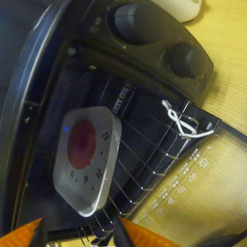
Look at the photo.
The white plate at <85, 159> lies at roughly 23.7 centimeters from the camera.
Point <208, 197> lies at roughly 14.9 centimeters from the camera.
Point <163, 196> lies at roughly 19.3 centimeters from the camera.
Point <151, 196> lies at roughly 20.8 centimeters from the camera.
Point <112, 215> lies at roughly 20.1 centimeters from the camera.
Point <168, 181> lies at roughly 19.8 centimeters from the camera.
